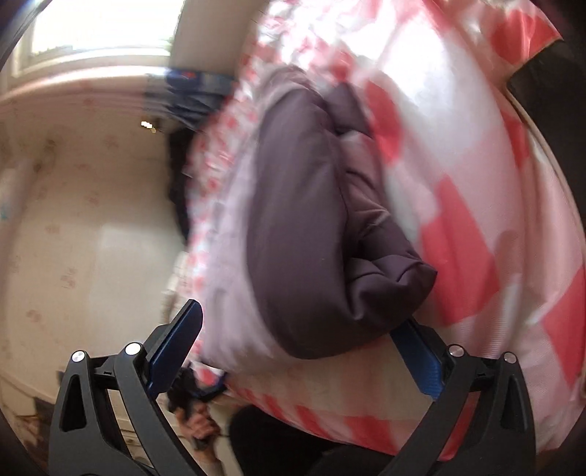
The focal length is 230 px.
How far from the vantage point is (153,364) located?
0.062m

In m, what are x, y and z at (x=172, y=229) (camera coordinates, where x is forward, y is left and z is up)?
(1.151, 0.679, 0.049)

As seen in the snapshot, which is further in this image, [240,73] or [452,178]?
[240,73]

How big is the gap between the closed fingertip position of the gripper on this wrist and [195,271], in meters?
0.698

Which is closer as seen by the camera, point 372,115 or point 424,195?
point 424,195

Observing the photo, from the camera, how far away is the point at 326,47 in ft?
0.653

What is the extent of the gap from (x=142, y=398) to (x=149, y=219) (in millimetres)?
1339

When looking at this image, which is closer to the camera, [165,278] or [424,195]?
[424,195]

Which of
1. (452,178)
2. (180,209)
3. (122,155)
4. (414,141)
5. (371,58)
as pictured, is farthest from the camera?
(122,155)

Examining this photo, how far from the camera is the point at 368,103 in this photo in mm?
141

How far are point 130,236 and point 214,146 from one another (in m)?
0.696

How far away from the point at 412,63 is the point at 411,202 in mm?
90

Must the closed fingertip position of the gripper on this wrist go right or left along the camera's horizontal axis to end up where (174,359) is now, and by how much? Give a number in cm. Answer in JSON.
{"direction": "left", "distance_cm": 5.2}

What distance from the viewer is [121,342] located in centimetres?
76.5

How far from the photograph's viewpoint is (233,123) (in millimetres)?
746

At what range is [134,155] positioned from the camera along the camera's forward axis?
1.211m

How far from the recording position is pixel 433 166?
0.091m

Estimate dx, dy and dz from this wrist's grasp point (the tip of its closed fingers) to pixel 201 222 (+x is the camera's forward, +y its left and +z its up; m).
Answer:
(0.790, 0.390, 0.104)

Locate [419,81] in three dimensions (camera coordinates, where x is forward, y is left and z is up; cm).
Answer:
(9.1, -7.4, 9.1)

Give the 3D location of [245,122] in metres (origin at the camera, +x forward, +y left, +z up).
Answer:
(0.697, 0.160, 0.398)

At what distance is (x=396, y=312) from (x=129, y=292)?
3.980 ft

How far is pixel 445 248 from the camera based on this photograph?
0.287 feet

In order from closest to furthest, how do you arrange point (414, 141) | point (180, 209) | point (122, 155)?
point (414, 141), point (180, 209), point (122, 155)

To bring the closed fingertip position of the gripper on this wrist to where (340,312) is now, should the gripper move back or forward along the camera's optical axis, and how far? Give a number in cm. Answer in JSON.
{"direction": "back", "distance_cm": 4.7}

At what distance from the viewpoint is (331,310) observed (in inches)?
3.36

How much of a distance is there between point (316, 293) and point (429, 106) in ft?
0.372
